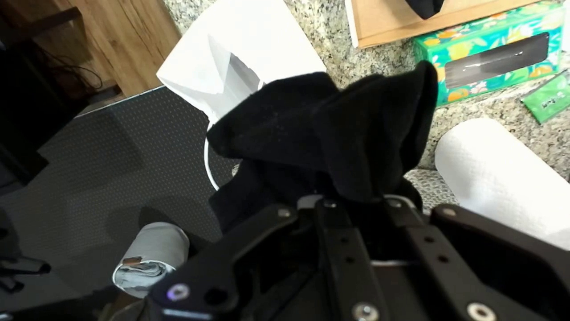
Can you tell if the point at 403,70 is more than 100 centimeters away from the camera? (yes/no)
no
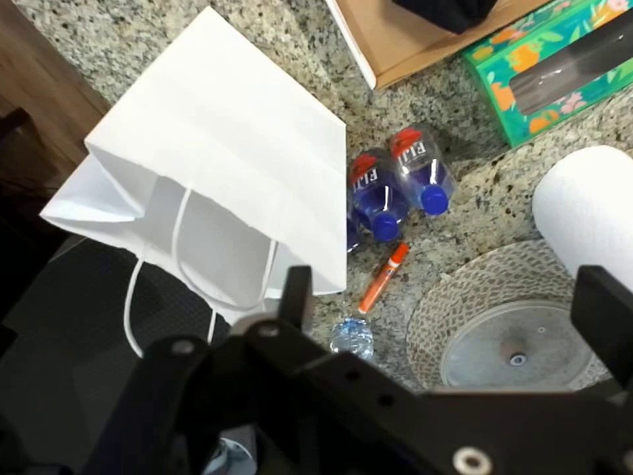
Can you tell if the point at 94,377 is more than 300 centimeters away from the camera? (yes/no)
no
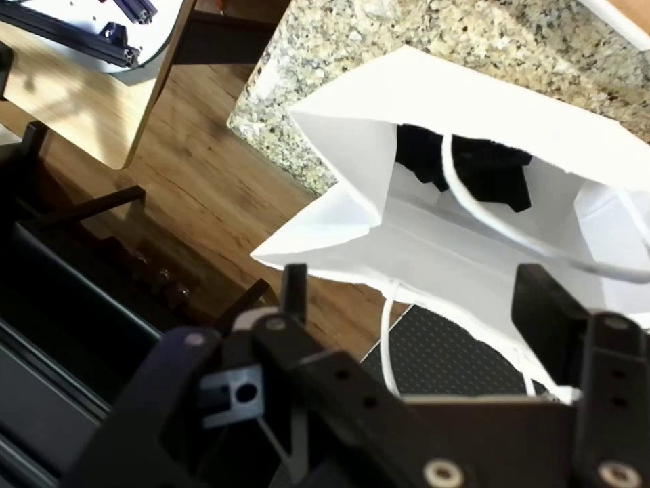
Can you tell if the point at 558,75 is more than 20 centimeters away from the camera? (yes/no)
yes
